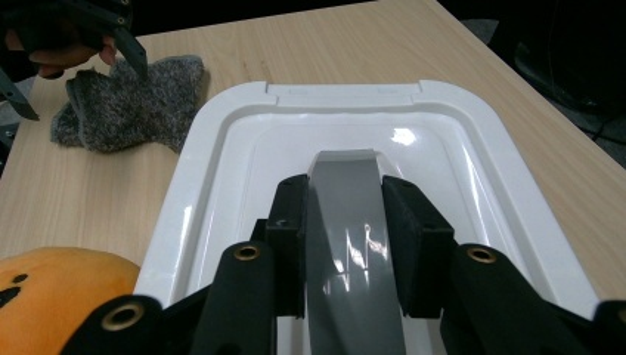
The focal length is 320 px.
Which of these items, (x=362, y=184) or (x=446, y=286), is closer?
(x=446, y=286)

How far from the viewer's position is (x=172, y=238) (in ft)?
0.39

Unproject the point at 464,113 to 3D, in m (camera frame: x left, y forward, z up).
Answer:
(-0.086, 0.181, 0.036)

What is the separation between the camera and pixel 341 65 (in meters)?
0.43

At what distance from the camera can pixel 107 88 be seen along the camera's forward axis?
316 mm

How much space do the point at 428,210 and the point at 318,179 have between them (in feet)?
0.12

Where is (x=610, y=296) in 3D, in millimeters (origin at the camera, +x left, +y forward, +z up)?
(-231, 248, -92)

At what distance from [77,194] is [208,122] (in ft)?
0.71

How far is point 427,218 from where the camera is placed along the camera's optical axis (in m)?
0.07

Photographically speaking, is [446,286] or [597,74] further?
[597,74]

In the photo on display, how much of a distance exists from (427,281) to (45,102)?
0.48 metres

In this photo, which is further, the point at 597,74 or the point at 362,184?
the point at 597,74

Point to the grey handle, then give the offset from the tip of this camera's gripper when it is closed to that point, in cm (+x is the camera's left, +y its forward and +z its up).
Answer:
(347, 222), offset (-0.1, -2.5, -0.6)

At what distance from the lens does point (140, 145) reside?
0.34 m

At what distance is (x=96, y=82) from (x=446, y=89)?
325 mm

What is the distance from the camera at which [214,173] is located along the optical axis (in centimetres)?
16.1

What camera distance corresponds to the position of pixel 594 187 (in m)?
0.31

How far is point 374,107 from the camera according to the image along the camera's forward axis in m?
0.19
